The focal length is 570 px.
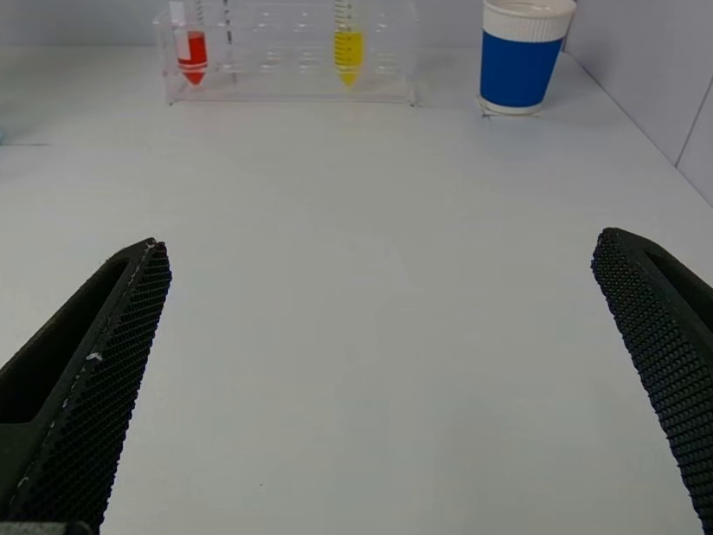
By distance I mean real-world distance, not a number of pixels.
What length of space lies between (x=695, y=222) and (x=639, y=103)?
0.171 meters

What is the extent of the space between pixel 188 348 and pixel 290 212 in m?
0.135

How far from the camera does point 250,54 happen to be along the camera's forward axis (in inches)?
23.82

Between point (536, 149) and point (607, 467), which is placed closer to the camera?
point (607, 467)

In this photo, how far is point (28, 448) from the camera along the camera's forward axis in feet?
0.226

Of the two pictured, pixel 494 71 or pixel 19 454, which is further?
pixel 494 71

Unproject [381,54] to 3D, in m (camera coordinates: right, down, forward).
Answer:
(0.024, -0.209, 0.557)

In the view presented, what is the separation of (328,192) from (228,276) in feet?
0.368

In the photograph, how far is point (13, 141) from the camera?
468mm

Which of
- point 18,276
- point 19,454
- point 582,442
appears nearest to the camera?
point 19,454

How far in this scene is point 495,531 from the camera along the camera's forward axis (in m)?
0.216

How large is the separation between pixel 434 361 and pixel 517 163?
23.1cm

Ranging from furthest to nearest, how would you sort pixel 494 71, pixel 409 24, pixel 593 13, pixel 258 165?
pixel 593 13 > pixel 409 24 > pixel 494 71 > pixel 258 165

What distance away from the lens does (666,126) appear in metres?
0.471

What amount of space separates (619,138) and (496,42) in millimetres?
134

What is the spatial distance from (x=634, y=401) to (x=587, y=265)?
0.105m

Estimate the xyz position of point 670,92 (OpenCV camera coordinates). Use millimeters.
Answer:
(255, -143, 466)

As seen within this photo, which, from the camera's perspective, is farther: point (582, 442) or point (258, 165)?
point (258, 165)

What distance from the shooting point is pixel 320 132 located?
0.490 metres

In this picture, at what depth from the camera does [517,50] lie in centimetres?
48.3

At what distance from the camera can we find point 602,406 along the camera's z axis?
0.265 metres

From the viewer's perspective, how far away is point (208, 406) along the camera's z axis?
0.850 ft

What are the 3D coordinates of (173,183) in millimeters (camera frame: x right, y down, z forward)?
(-137, -62, 418)
